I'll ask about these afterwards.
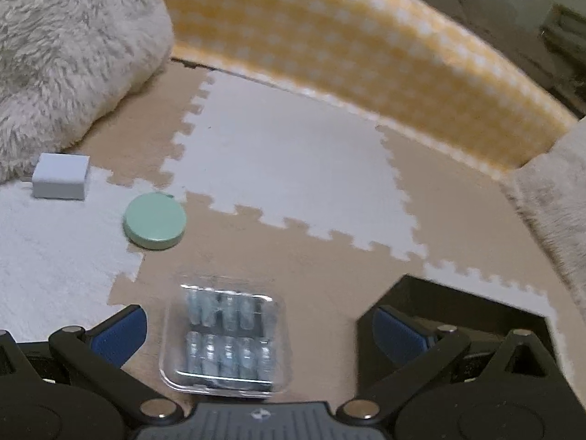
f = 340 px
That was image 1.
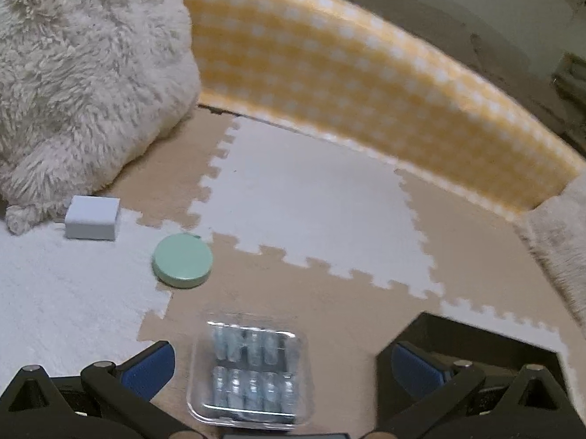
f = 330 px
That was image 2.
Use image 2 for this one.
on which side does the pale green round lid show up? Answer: left
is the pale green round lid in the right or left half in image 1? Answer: left
